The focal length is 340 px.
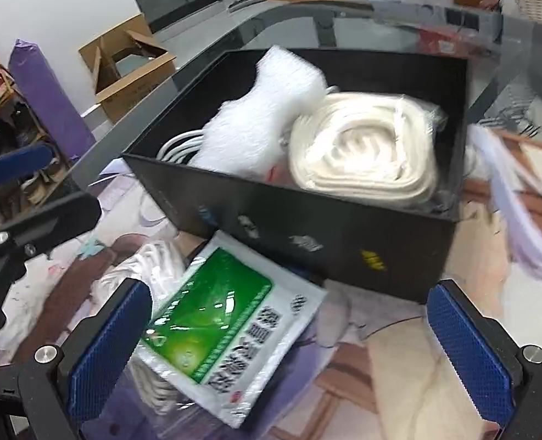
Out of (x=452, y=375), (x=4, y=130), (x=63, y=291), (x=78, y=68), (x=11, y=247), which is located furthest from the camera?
(x=78, y=68)

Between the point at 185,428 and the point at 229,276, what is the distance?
0.085 m

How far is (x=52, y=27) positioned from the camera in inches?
39.91

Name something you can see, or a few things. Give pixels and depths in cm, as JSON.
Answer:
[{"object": "green-and-white packet", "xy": [230, 326], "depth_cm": 15.7}]

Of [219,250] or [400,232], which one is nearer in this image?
[400,232]

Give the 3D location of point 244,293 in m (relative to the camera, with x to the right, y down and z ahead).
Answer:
(-0.013, 0.037, 0.167)

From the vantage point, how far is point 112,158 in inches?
12.99

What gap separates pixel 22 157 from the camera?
0.184 meters

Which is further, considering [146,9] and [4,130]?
[146,9]

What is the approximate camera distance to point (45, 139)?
1.053 m

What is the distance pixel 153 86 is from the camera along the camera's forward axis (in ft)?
3.739

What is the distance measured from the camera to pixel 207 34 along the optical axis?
1.781 meters

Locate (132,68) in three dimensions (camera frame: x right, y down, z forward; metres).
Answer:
(-0.537, -0.561, 1.113)

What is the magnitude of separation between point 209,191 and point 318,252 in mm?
59

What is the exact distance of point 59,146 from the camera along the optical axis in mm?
1077

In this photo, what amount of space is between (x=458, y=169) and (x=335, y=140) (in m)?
0.073

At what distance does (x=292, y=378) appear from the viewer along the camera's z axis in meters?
0.151

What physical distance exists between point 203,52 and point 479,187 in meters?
0.416
